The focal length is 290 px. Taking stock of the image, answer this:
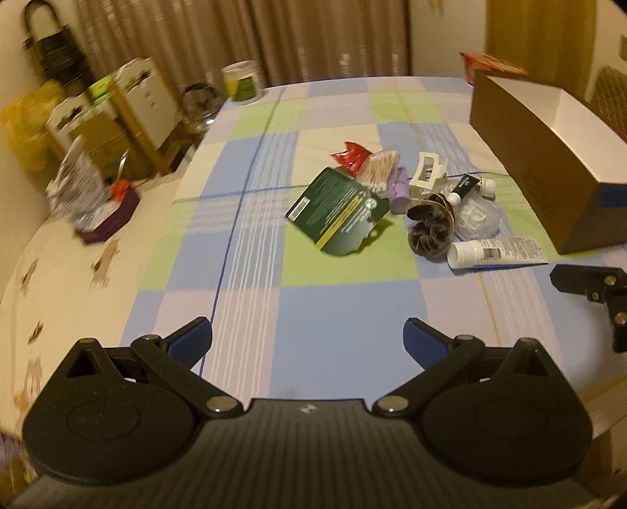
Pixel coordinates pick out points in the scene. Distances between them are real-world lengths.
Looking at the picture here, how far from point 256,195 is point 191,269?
14.3cm

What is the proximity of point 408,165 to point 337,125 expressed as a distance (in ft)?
0.57

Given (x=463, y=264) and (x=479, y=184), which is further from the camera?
(x=479, y=184)

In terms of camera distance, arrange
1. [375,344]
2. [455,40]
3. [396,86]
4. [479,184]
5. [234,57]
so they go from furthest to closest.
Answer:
[234,57]
[455,40]
[396,86]
[479,184]
[375,344]

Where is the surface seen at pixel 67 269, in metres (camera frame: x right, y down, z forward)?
(-0.877, 0.076, 0.795)

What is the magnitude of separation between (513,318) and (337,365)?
0.604 feet

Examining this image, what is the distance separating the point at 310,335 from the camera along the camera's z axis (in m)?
0.27

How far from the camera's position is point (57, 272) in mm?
801

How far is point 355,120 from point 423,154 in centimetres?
18.6

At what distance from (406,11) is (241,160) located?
135.3 cm

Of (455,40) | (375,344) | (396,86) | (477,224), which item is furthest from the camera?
(455,40)

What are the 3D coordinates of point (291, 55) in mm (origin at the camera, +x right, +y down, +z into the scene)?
(-89, -1060, 1344)

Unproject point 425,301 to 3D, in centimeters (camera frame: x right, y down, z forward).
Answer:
(11.6, 5.1, 26.8)

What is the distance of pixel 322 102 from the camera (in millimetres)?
590

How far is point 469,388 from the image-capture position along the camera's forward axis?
0.191ft

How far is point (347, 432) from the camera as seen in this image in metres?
0.05

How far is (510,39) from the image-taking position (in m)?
0.53

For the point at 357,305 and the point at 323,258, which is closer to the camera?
the point at 357,305

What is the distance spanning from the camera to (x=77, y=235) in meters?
0.84

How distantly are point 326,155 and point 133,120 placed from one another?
888 mm

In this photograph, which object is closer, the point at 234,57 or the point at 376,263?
the point at 376,263

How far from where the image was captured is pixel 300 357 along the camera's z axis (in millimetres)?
253

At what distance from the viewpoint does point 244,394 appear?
0.23 meters
